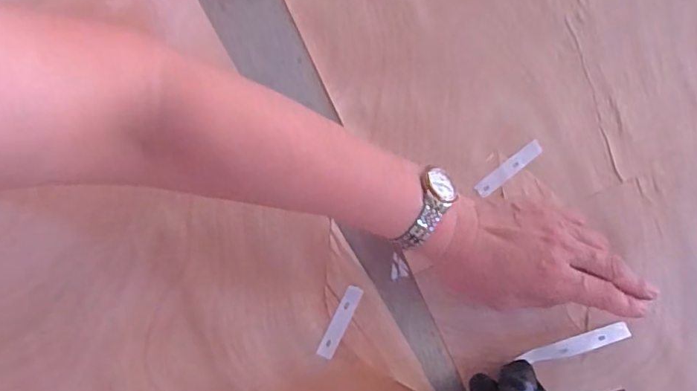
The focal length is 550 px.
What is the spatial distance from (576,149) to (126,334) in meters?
0.405

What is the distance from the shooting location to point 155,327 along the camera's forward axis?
43.4cm

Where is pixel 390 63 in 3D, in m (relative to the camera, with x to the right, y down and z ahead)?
(0.036, -0.114, 0.478)

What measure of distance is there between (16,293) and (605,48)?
0.539 m

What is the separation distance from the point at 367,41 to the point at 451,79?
81mm

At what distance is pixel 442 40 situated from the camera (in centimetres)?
48.2

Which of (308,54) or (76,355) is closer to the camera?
(76,355)

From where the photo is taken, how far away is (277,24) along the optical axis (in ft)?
1.582

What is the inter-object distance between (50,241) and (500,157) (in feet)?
1.230

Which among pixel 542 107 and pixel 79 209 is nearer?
pixel 79 209

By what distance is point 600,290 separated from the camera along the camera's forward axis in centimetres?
38.4

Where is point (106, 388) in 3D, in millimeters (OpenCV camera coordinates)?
(-191, 152, 423)

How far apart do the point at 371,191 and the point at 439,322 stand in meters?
0.152

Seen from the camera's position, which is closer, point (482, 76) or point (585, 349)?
point (585, 349)

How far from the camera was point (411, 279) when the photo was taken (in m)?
0.448

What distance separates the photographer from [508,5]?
494mm

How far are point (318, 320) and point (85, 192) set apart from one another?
8.36 inches

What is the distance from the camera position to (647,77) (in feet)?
1.602

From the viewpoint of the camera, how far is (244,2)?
485 millimetres

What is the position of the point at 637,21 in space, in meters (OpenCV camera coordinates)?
(0.258, -0.155, 0.498)

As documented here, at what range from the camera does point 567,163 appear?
0.470m
